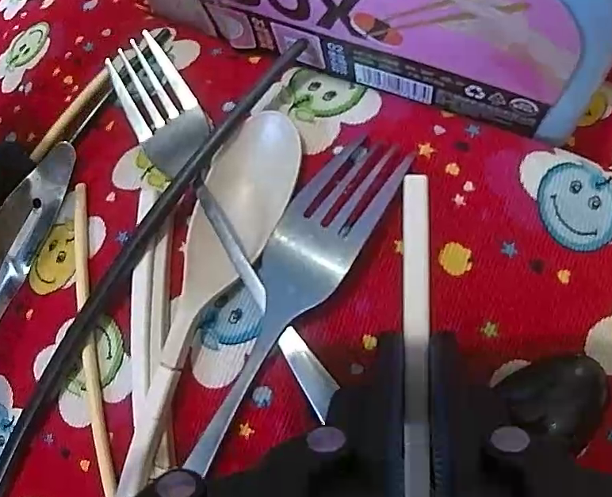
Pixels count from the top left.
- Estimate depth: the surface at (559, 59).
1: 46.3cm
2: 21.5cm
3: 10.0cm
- 3
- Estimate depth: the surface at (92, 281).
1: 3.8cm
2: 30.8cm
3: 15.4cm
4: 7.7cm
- 3
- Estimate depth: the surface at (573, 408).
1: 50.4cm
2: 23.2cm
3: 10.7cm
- 3
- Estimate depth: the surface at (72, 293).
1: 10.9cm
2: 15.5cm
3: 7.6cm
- 2
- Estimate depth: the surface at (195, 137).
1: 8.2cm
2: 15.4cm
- 2
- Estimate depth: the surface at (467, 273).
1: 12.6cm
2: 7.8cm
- 1
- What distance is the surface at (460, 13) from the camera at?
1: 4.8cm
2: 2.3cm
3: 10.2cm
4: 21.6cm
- 3
